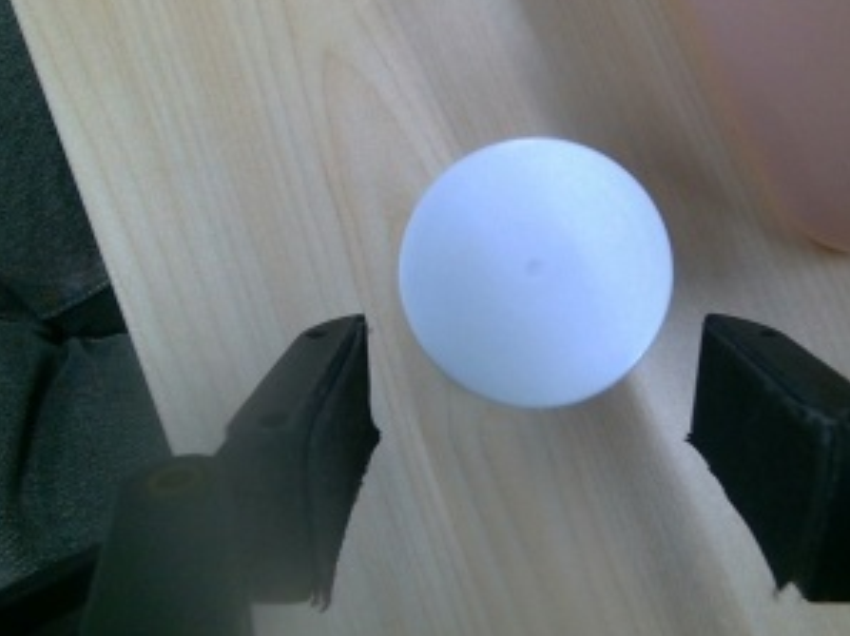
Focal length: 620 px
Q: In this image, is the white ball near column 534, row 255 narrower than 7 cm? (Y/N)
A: Y
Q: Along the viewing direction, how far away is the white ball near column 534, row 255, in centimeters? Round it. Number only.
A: 9
